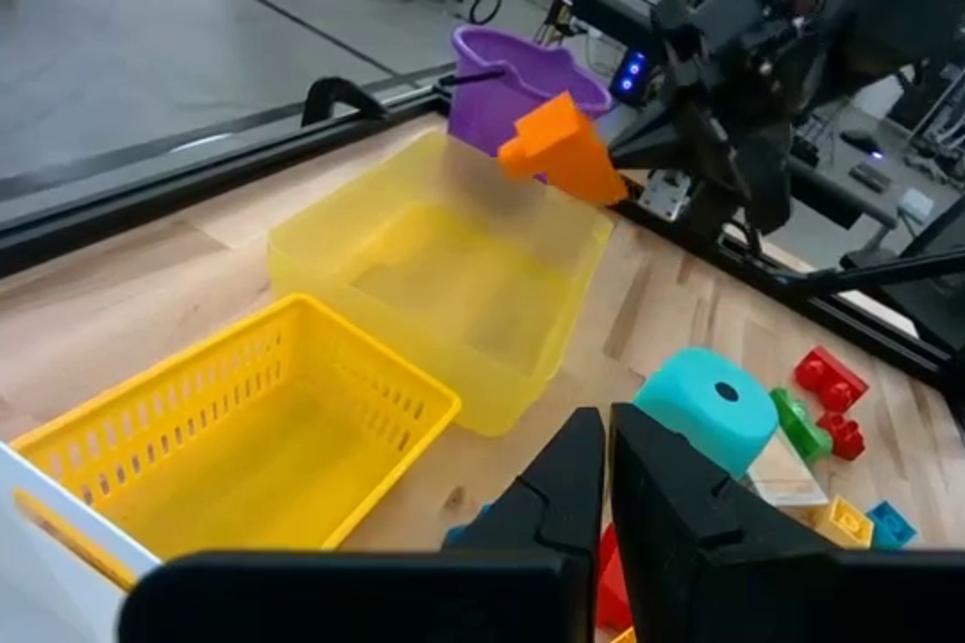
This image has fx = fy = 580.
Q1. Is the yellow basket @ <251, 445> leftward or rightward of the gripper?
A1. left

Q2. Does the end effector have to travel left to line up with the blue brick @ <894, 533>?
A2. No.

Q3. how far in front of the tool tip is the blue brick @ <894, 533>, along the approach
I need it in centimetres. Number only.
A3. 25.6

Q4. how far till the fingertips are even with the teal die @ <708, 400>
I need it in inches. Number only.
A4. 6.0

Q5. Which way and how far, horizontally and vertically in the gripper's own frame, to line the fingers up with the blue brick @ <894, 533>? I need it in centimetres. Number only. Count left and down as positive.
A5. (-24.6, 23.6)

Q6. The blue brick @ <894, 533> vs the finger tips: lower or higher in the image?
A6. Lower.

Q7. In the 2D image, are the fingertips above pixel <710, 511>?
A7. Yes.

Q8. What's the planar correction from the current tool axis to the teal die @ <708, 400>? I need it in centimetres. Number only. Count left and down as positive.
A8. (-6.4, 7.2)

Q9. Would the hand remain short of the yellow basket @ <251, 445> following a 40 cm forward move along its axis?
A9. No.

